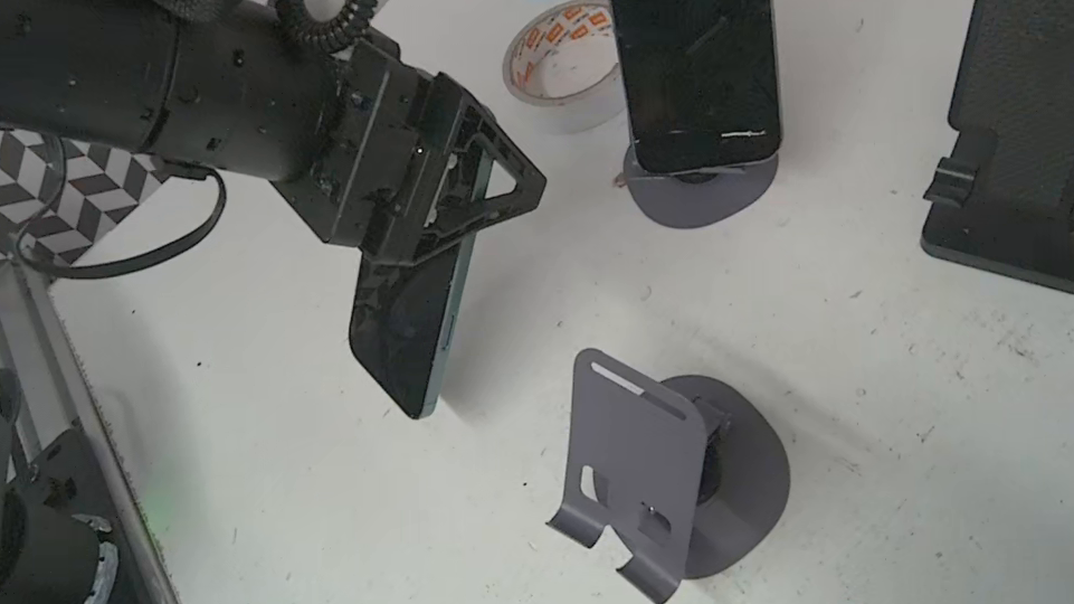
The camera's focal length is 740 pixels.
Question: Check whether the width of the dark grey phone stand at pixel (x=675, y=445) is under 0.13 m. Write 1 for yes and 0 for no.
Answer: 1

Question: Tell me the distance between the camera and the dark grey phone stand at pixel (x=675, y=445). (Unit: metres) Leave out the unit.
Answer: 0.263

